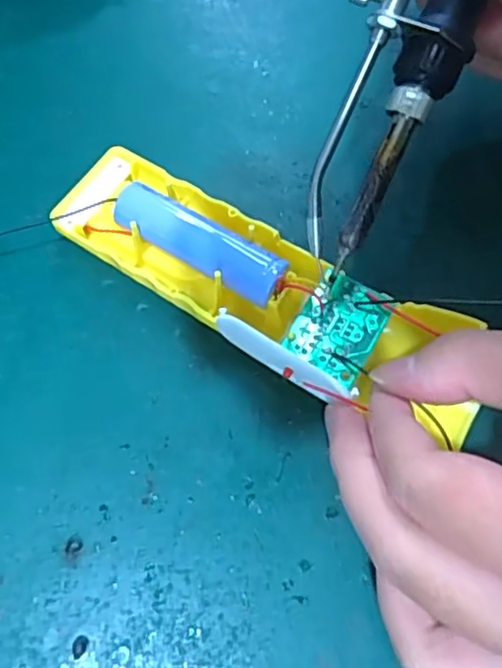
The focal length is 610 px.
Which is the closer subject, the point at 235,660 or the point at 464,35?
the point at 464,35

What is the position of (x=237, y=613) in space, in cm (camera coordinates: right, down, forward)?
(-0.5, 8.1, 20.5)

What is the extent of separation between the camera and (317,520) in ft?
0.703

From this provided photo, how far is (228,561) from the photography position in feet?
0.688

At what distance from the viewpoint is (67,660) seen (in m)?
0.198

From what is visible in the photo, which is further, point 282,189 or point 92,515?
point 282,189

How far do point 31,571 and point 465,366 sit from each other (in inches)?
5.73

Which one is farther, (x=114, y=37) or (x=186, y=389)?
(x=114, y=37)

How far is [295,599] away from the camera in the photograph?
20.7 cm

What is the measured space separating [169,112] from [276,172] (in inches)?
2.27

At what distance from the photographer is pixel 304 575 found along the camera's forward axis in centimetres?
21.0

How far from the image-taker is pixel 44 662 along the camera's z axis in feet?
0.647

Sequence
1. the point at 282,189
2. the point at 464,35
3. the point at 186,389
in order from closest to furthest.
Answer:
the point at 464,35
the point at 186,389
the point at 282,189

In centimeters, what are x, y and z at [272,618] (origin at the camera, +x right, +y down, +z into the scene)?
(0.5, 8.2, 20.6)

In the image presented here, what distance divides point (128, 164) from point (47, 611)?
0.156 meters

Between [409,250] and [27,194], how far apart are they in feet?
0.521

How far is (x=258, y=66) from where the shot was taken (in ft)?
0.895

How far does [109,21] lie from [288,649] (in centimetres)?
26.8

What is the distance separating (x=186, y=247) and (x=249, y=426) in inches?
2.58

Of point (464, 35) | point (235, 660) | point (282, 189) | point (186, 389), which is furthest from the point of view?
point (282, 189)

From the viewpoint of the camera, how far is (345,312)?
0.209 meters

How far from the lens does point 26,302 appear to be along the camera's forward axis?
9.11 inches

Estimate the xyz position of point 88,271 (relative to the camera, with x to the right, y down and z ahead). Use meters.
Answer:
(-0.064, -0.027, 0.235)
